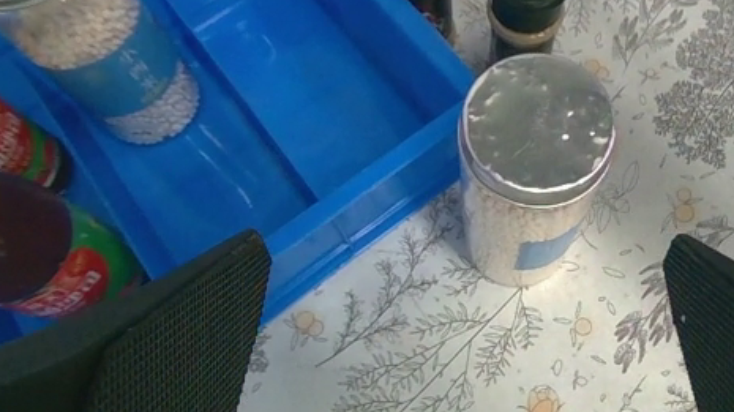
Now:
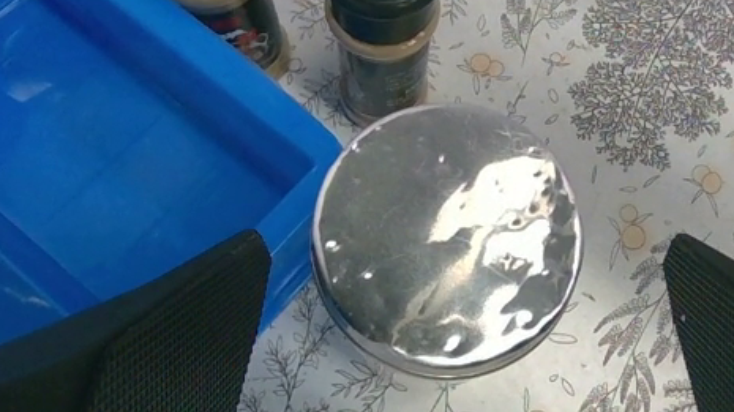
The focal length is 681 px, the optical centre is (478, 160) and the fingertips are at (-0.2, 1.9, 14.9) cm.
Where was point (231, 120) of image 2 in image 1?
[412, 70]
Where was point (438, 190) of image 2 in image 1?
[538, 102]
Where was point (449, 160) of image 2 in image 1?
[548, 88]
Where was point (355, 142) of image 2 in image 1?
[492, 68]
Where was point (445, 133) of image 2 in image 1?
[548, 71]
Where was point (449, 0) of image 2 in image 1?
[576, 18]
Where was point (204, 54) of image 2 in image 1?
[406, 21]
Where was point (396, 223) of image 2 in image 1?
[512, 115]
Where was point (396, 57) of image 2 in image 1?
[528, 43]
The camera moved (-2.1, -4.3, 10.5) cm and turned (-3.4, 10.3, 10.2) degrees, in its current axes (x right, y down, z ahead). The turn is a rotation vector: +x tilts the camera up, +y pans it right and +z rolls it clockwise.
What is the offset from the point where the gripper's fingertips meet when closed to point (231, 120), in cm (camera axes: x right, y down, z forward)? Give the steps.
In image 1: (412, 70)
Lens distortion: small
Without the rotation = (412, 70) rotated by (3.4, -10.3, -10.2) degrees = (265, 50)
Parallax in y = 50 - 120 = -70 px
Pixels from centre = 50 - 160 = -110 px
Depth = (focal length * move down - pixels from centre * move ahead) / parallax = (681 * (-4.3) - (-110) * 10.5) / (-70) = (-2928.3 - (-1155)) / (-70) = -1773.3 / (-70) = 25.3 cm
Right of the camera = (x - centre x) * depth / focal length = (231 - 478) * 25.3 / 681 = -9.2 cm
Down from the camera = (y - centre y) * depth / focal length = (120 - 160) * 25.3 / 681 = -1.5 cm
Offset = (right, down, depth) - fingertips = (-9.2, -1.5, 25.3) - (-0.2, 1.9, 14.9) = (-9.0, -3.4, 10.4) cm
Between the fingers? no
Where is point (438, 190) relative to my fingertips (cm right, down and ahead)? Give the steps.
In image 1: (538, 102)
Lens distortion: small
Without the rotation = (538, 102) rotated by (3.4, -10.3, -10.2) degrees = (401, 62)
Parallax in y = 62 - 190 = -128 px
Pixels from centre = 62 - 160 = -98 px
Depth = (focal length * move down - pixels from centre * move ahead) / parallax = (681 * (-4.3) - (-98) * 10.5) / (-128) = (-2928.3 - (-1029)) / (-128) = -1899.3 / (-128) = 14.8 cm
Right of the camera = (x - centre x) * depth / focal length = (438 - 478) * 14.8 / 681 = -0.9 cm
Down from the camera = (y - centre y) * depth / focal length = (190 - 160) * 14.8 / 681 = 0.7 cm
Offset = (right, down, depth) - fingertips = (-0.9, 0.7, 14.8) - (-0.2, 1.9, 14.9) = (-0.7, -1.2, -0.1) cm
Between the fingers? maybe
